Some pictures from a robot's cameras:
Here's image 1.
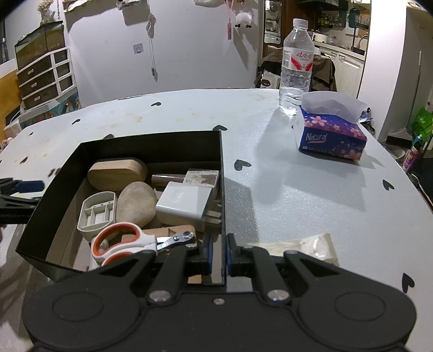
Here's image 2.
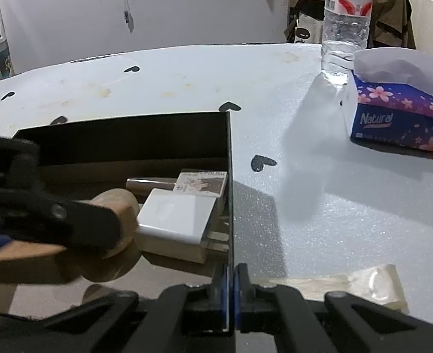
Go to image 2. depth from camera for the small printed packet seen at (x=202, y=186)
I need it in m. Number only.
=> 0.248
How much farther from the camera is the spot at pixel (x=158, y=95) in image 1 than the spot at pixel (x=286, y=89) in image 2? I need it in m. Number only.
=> 0.106
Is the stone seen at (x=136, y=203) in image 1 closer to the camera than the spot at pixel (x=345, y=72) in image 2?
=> yes
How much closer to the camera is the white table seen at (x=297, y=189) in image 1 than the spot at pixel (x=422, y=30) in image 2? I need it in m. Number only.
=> 1.334
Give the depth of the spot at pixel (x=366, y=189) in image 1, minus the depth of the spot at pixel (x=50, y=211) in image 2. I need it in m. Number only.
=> 0.151
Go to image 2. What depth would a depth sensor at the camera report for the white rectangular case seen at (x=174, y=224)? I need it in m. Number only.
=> 0.210
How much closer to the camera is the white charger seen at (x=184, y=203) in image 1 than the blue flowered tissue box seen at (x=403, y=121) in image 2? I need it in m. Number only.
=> 0.087
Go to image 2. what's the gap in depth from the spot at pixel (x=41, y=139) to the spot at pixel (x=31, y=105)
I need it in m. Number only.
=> 0.193
